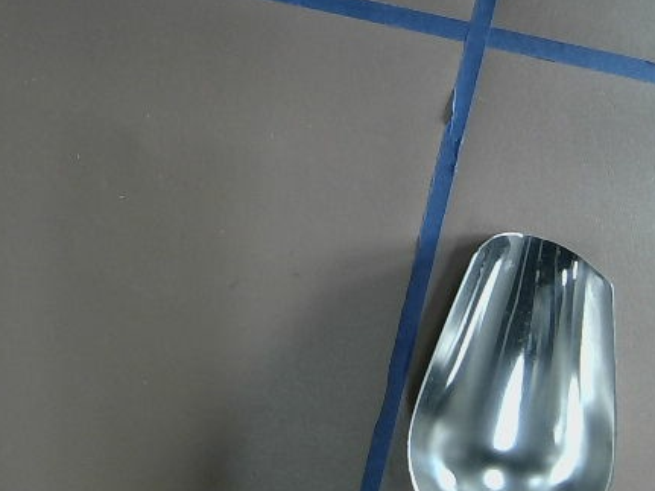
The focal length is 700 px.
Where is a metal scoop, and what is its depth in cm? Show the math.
Pixel: (515, 395)
Opposite edges: (420, 393), (614, 393)
Span in pixels = 614 − 420 = 194 px
Actual span ≈ 9.6 cm
Depth = focal length × actual span ÷ span in pixels = 700 × 9.6 ÷ 194 = 34.6 cm
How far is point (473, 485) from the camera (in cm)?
34.5
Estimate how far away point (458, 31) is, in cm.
35.2
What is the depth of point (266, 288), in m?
0.36
